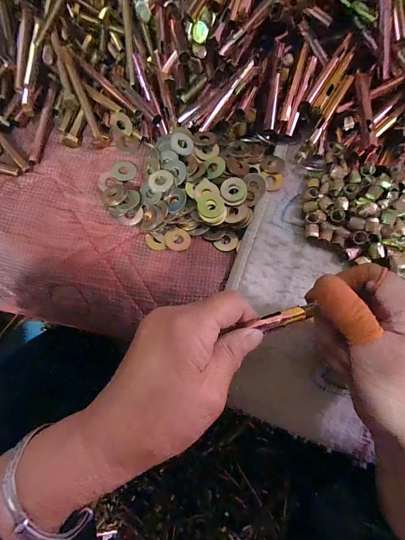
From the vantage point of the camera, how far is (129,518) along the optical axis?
523 millimetres

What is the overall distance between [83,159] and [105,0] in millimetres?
178

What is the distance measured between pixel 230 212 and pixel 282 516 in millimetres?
628

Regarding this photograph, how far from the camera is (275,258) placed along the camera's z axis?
25.4cm

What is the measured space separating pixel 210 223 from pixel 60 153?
0.17 metres

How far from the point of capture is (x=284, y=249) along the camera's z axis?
25.7cm

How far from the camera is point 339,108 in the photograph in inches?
11.44

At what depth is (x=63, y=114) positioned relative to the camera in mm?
300

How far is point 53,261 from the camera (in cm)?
25.1

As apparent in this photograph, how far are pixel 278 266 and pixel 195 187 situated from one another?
4.24 inches

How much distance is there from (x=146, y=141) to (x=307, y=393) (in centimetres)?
28.9

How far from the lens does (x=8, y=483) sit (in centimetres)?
14.7

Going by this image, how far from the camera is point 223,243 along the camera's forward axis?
0.27 meters

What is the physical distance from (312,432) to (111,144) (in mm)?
339

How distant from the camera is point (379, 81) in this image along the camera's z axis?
29.4cm

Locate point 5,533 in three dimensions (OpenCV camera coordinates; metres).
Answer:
(-0.098, 0.131, 0.139)

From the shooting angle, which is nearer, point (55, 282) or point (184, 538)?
point (55, 282)

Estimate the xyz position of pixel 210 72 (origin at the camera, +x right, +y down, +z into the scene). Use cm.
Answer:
(0.8, -20.4, 28.7)

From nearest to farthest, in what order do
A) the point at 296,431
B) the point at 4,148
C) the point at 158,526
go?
the point at 296,431, the point at 4,148, the point at 158,526

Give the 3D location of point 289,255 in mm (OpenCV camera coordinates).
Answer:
(80, -14, 255)

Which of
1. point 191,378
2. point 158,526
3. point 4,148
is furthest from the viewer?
point 158,526

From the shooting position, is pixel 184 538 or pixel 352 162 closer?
pixel 352 162
